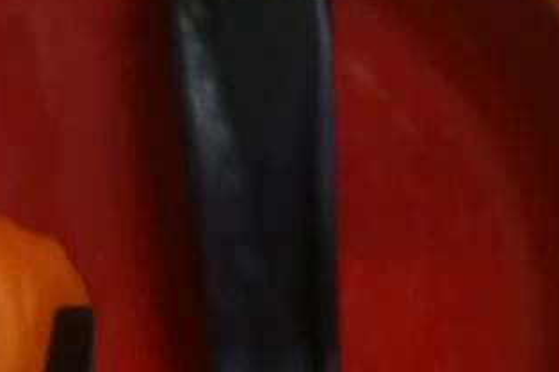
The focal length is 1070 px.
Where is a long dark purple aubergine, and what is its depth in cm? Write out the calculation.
Location: (251, 162)
Edge pixels: (193, 197), (334, 183)
Apparent size = sqrt((334 - 193)**2 + (197 - 183)**2) = 142 px
True size ~ 3.3 cm
Distance from the camera = focal length * true size / apparent size = 1070 * 3.3 / 142 = 24.9 cm
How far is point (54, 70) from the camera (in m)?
0.282
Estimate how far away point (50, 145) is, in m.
0.280
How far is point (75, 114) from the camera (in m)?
0.280
